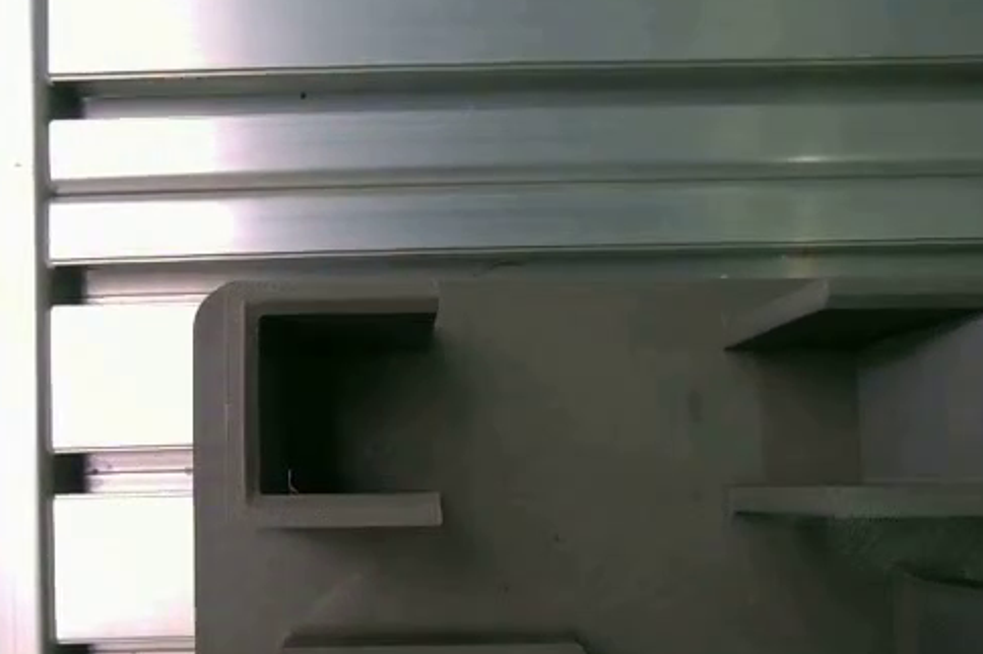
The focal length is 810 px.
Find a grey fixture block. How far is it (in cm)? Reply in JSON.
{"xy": [898, 401], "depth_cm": 14.8}
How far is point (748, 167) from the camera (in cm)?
17.1
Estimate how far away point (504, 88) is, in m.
0.172
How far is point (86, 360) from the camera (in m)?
0.167
